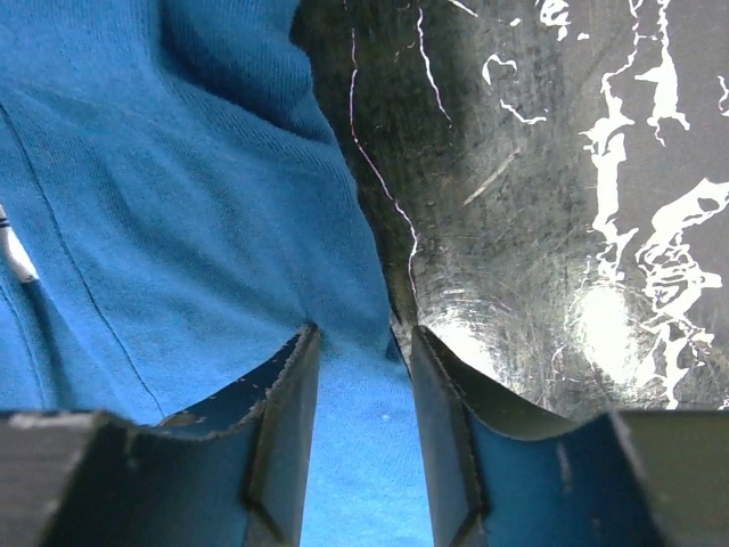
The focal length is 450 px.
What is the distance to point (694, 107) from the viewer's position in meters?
0.12

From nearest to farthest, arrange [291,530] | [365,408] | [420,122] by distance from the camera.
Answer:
[291,530] → [420,122] → [365,408]

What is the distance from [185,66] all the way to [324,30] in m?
0.03

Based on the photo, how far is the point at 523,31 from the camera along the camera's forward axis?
107 mm

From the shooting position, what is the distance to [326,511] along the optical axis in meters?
0.20

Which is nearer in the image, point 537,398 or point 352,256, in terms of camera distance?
point 352,256

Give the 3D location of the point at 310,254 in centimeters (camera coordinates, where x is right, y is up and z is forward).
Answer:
(-1.7, 0.7, 12.9)

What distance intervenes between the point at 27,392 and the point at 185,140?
0.12 m

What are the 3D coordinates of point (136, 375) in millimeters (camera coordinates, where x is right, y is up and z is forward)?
(-79, -33, 151)

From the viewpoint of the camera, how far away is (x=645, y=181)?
129 millimetres

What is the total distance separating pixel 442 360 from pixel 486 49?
77mm

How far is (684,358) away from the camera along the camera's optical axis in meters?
0.17

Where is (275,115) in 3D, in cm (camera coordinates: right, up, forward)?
(-2.2, 3.8, 10.4)

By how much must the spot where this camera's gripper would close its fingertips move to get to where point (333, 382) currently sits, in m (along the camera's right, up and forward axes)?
(-0.011, -0.017, 0.008)

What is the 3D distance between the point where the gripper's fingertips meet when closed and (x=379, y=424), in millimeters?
43

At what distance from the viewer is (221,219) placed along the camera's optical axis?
0.12m

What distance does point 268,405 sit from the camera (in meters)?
0.08

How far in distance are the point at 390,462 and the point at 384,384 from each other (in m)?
0.04

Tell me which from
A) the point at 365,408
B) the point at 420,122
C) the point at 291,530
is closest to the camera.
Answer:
the point at 291,530

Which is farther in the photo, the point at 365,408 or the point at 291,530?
the point at 365,408

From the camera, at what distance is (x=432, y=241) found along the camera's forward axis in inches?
5.40

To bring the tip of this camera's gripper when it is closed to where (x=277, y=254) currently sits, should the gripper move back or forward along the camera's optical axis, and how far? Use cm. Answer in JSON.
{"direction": "back", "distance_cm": 1.8}

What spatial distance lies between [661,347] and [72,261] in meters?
0.20

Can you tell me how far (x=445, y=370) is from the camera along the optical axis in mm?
101

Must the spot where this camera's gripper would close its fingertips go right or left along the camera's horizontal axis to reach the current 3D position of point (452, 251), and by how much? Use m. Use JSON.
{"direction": "right", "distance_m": 0.028}

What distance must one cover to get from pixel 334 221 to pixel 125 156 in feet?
0.19

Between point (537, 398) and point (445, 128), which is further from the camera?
point (537, 398)
